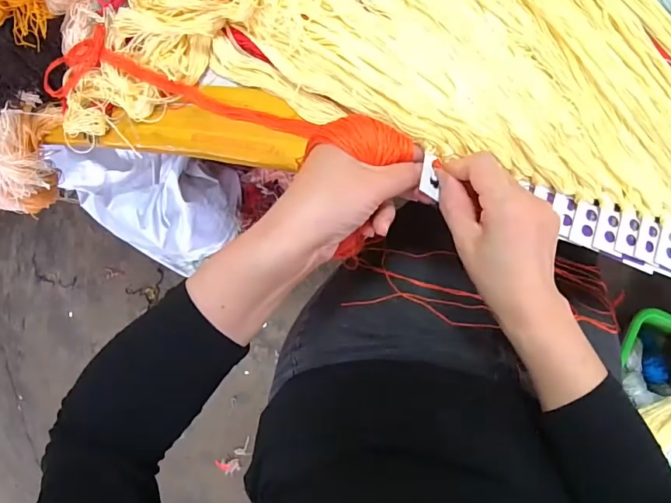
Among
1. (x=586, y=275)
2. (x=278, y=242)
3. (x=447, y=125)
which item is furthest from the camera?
(x=586, y=275)

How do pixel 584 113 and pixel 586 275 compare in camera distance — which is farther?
pixel 586 275

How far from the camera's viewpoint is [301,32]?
1.140ft

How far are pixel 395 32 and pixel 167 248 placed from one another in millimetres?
740

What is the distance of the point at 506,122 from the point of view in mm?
328

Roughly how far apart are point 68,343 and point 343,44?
1167mm

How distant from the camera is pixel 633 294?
924 millimetres

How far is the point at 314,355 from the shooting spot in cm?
45.7

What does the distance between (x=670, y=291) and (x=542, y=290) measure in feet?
2.859

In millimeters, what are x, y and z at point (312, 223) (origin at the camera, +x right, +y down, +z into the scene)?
(-14, -17, 285)

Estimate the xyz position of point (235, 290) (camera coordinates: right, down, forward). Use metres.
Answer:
(-0.060, 0.021, 0.282)

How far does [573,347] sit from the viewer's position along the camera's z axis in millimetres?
299

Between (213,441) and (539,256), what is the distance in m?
1.022

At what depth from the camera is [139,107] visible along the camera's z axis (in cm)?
39.4

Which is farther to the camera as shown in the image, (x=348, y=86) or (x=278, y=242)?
(x=348, y=86)

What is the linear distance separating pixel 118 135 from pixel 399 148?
271 mm

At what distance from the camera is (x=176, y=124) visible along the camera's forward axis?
16.08 inches

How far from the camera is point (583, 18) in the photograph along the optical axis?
293 mm

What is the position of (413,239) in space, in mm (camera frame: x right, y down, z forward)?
(80, -12, 486)

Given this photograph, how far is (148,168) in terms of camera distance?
67.9 centimetres

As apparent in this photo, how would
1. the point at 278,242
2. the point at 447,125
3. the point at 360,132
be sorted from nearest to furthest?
the point at 278,242, the point at 360,132, the point at 447,125

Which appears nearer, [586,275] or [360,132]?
[360,132]

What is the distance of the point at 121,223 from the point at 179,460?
618 mm
